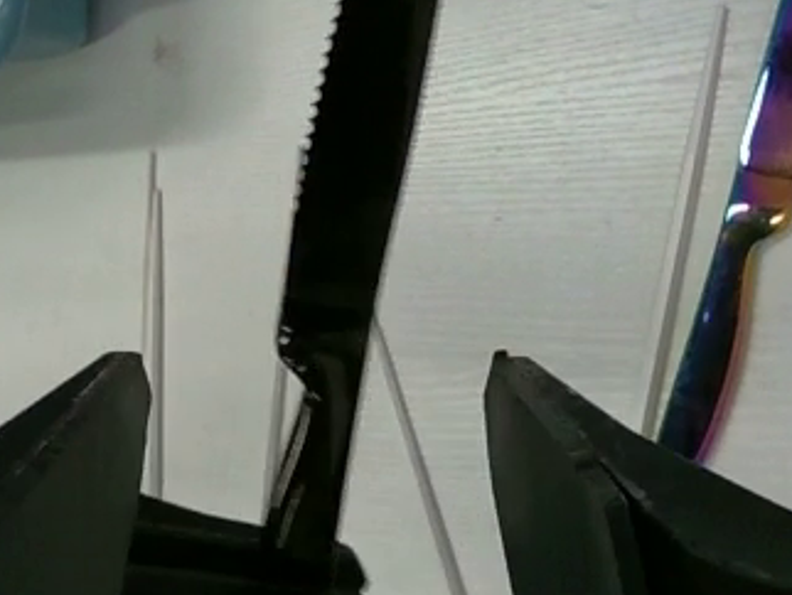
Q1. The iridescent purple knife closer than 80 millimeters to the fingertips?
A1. Nope.

